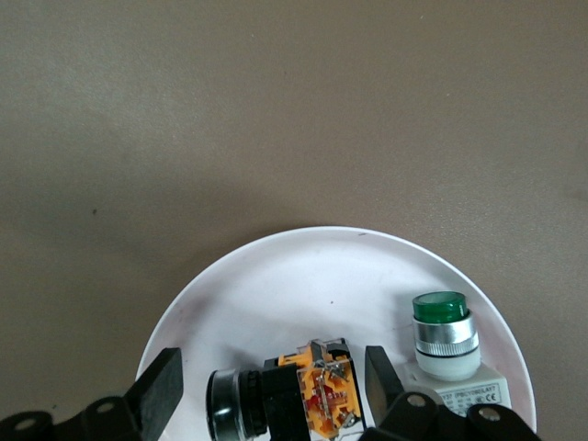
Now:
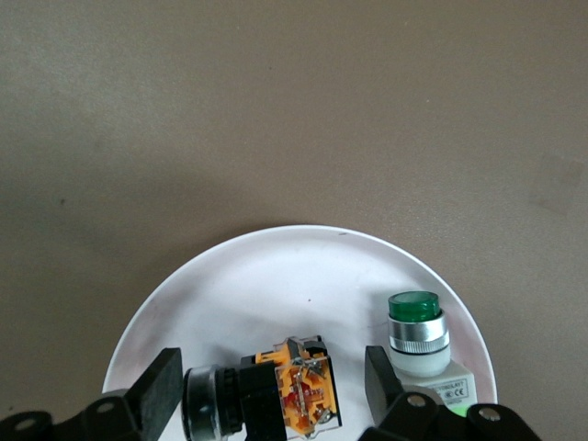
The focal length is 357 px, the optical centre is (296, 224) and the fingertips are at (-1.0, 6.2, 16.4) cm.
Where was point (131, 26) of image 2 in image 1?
[152, 42]
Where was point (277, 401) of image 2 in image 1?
[299, 403]
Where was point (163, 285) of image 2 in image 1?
[186, 289]
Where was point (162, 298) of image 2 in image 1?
[186, 302]
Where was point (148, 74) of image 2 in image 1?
[169, 87]
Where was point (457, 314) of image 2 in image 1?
[488, 315]
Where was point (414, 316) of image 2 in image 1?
[440, 317]
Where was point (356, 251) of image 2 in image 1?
[378, 251]
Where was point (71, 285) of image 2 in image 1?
[103, 290]
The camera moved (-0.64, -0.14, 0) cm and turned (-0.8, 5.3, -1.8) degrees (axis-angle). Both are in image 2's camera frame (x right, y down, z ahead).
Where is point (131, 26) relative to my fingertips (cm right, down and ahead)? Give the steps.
Match in image 1: (152, 42)
Lens distortion: small
With the camera's turn undone = (152, 42) rotated by (0.8, -5.3, 1.8) degrees = (117, 23)
Parallax in x = 117 - 131 = -14 px
Pixels from centre = 117 - 296 = -179 px
Depth = (focal length · move right - pixels from centre · move ahead) / parallax = (357 · (-0.64) - (-179) · 0) / (-14) = (-228.48 - 0) / (-14) = -228.48 / (-14) = 16.3 cm
Right of the camera ≈ -7.6 cm
Down from the camera ≈ -9.2 cm
From the fingertips = (right, down, depth) - fingertips = (-7.6, -9.2, 16.3) - (-1.0, 6.2, 16.4) = (-6.6, -15.4, -0.1) cm
Between the fingers? no
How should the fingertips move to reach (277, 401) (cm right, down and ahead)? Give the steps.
Match in image 1: (299, 403)
Lens distortion: small, but there's too little parallax to triangulate reliably
Depth ≈ 14.6 cm
Right of the camera = (x - centre x) · depth / focal length = (277 - 296) · 14.6 / 357 = -0.8 cm
Down from the camera = (y - centre y) · depth / focal length = (401 - 224) · 14.6 / 357 = 7.2 cm
From the fingertips = (right, down, depth) - fingertips = (-0.8, 7.2, 14.6) - (-1.0, 6.2, 16.4) = (0.2, 1.0, -1.8) cm
Between the fingers? yes
